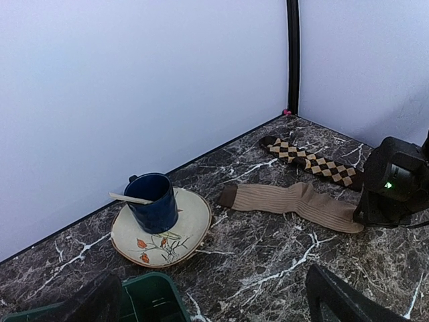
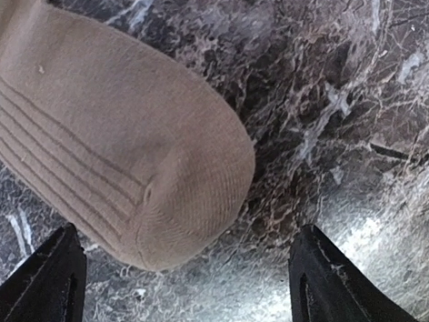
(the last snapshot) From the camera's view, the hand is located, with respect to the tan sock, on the right.
